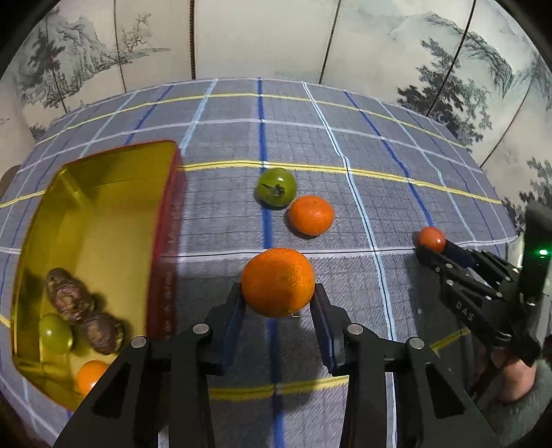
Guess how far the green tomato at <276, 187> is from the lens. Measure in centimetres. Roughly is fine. 18 centimetres.
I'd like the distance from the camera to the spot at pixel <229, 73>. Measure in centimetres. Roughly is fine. 62 centimetres.
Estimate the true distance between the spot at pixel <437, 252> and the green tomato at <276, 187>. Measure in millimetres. 182 millimetres.
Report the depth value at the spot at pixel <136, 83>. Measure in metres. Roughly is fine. 0.65 metres.
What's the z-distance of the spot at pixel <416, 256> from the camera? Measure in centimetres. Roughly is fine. 19 centimetres.
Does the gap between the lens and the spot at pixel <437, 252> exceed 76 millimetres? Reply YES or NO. YES.
